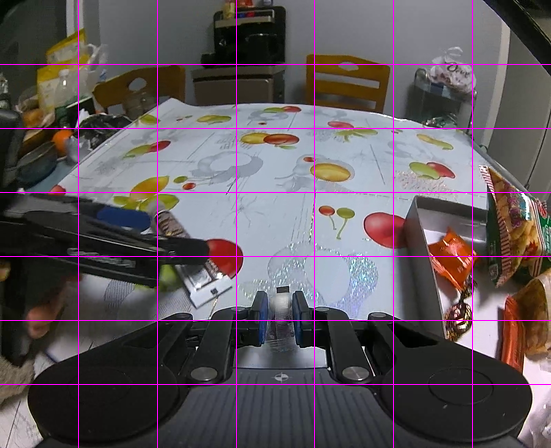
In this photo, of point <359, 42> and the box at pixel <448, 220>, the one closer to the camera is the box at pixel <448, 220>.
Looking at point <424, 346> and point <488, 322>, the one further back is point <488, 322>.
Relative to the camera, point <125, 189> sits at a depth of 0.310 m.
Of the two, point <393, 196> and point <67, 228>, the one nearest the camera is point <67, 228>.
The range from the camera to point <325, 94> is 1.223 m.
